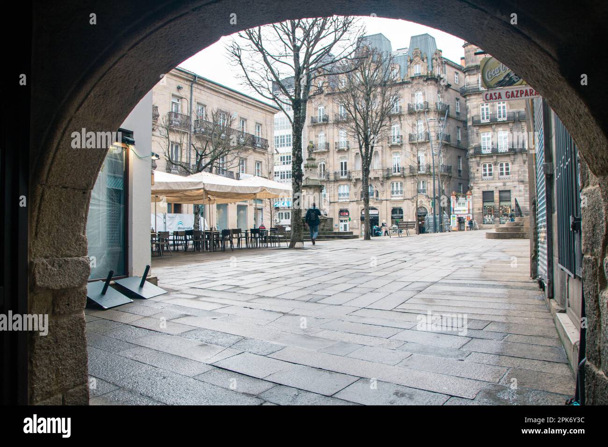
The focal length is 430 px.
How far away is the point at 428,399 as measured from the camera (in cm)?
262

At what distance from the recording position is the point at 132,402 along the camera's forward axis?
8.81ft

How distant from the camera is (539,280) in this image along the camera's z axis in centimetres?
610

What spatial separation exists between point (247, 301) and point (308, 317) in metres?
1.25

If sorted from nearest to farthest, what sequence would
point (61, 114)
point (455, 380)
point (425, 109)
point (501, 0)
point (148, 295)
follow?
point (501, 0), point (61, 114), point (455, 380), point (148, 295), point (425, 109)

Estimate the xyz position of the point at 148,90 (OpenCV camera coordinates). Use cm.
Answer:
(-99, -85, 272)

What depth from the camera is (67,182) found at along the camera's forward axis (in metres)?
2.46

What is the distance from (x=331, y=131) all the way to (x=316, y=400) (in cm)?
5291

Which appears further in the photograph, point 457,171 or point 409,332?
point 457,171

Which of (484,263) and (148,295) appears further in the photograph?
(484,263)

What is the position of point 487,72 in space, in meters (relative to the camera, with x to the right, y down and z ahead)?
(2.29, -1.89, 5.34)

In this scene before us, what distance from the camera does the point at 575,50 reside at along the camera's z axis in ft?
6.11

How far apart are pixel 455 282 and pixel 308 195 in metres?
17.5

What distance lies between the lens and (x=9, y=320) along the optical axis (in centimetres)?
216

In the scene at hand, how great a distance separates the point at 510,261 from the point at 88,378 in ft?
28.5

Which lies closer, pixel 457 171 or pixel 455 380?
pixel 455 380

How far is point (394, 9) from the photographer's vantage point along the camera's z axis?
2283 mm

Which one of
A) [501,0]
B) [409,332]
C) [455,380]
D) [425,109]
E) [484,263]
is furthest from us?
[425,109]

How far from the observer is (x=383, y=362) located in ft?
10.8

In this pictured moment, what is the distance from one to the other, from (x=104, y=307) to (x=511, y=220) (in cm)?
2226

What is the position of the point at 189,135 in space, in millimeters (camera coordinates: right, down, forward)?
(-7297, -5626, 27219)

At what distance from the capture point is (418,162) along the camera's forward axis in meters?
49.0
